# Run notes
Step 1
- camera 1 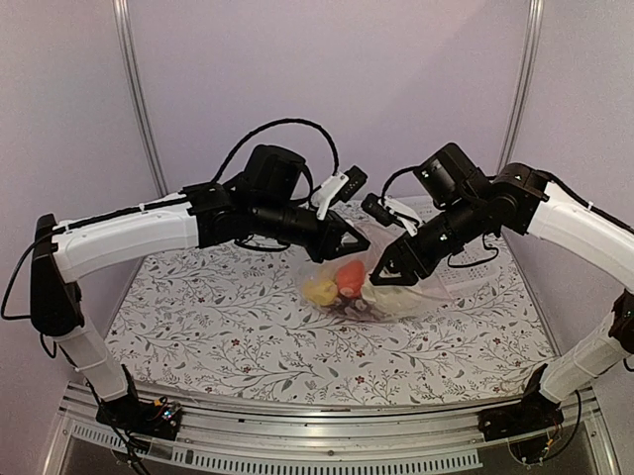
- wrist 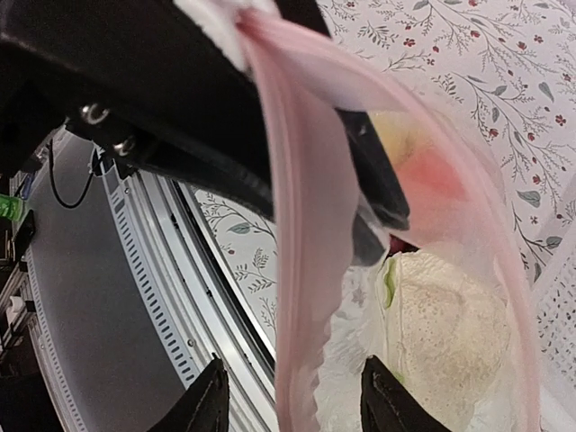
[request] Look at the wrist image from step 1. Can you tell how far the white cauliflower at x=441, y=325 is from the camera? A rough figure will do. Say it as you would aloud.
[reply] Two hundred seventy-five millimetres
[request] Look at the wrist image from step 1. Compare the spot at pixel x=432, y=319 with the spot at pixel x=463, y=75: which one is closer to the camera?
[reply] The spot at pixel x=432, y=319
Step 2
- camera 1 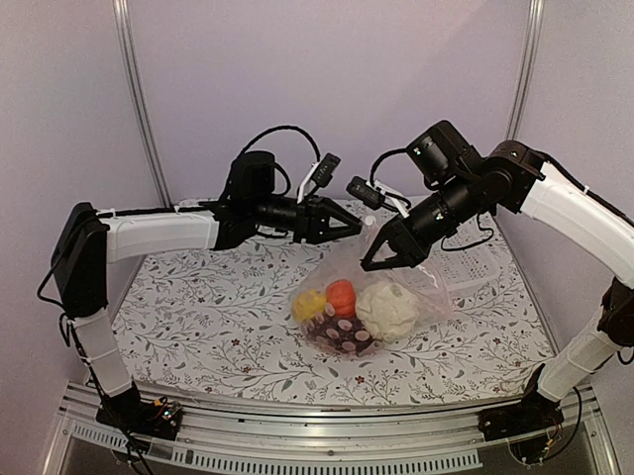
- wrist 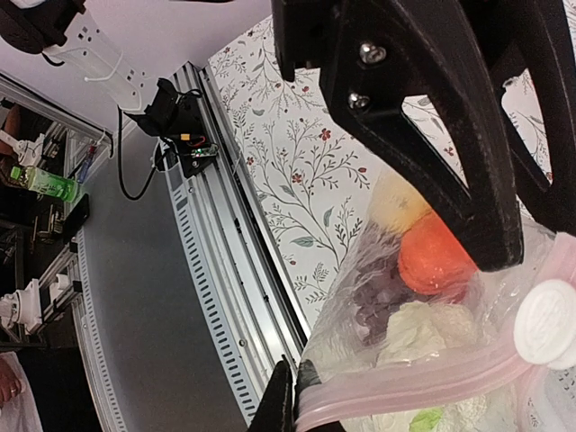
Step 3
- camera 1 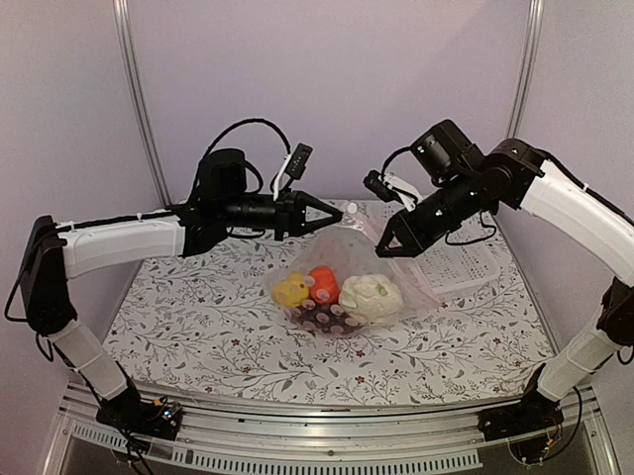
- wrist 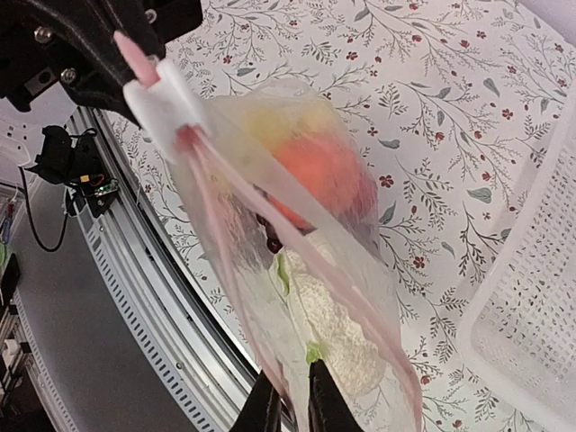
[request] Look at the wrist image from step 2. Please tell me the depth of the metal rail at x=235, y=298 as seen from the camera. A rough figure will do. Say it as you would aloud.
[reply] Four hundred thirty-nine millimetres
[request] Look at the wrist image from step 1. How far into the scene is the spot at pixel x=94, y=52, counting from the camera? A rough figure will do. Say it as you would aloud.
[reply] Thirty-one millimetres
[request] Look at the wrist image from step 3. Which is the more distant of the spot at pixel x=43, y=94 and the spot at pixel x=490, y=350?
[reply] The spot at pixel x=43, y=94
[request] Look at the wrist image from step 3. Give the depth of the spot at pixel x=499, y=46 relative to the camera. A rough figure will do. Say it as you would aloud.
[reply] Three hundred forty millimetres
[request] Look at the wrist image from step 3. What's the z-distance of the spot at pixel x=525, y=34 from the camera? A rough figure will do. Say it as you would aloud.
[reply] Three hundred twenty-eight millimetres
